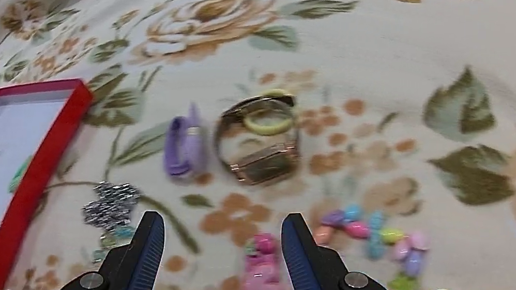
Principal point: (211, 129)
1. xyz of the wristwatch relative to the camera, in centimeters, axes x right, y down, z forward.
(3.2, 1.6, 19.2)
